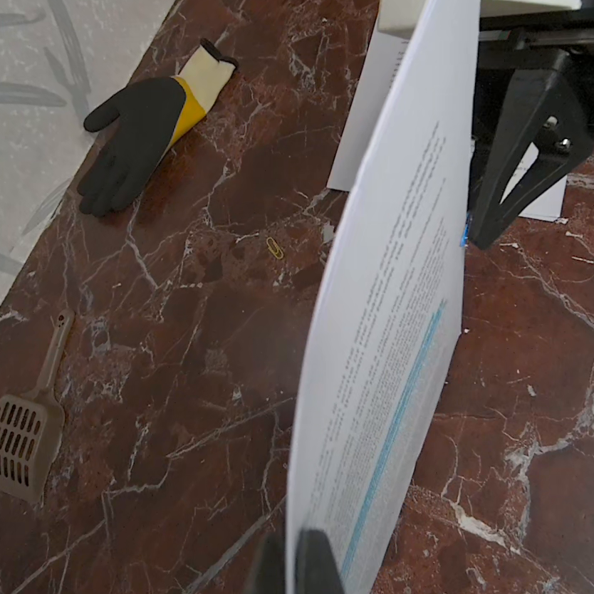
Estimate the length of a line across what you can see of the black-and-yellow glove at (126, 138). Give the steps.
True span: about 23.8 cm
Edge pixels: (80, 195), (207, 41)
Span in pixels = sqrt((207 - 80)^2 + (195 - 41)^2) = 200 px
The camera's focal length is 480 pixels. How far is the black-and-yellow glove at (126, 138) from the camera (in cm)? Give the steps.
Depth = focal length * true span / span in pixels = 480 * 23.8 / 200 = 57.1 cm
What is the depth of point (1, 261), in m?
0.623
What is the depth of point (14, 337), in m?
0.593
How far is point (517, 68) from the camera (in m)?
0.226
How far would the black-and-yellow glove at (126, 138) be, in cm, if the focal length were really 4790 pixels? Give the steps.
Depth = focal length * true span / span in pixels = 4790 * 23.8 / 200 = 570.0 cm
